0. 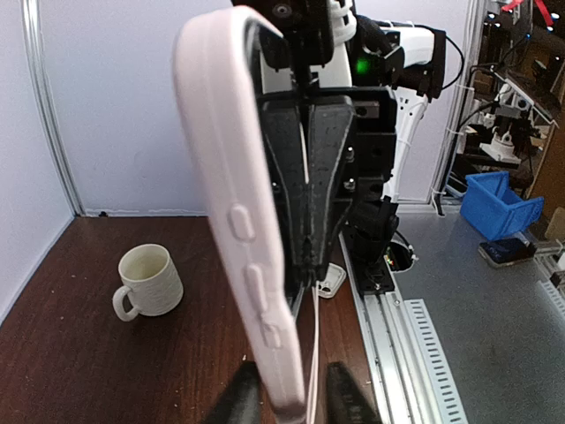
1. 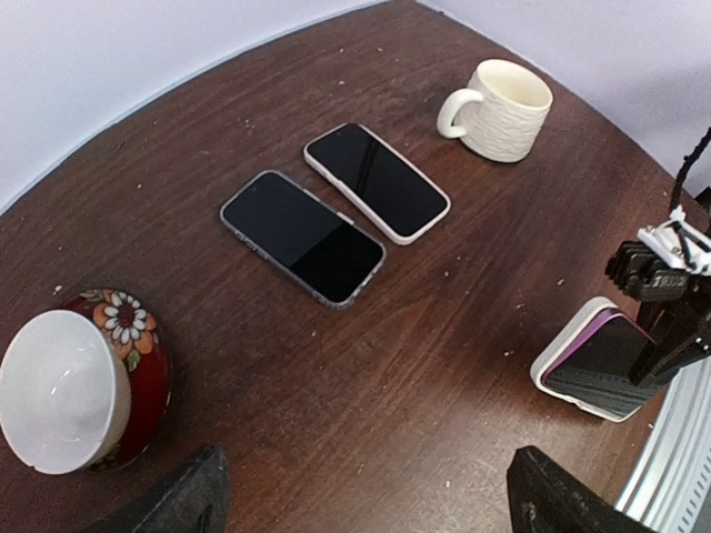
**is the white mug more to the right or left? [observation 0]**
left

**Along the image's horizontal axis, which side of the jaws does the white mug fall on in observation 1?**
right

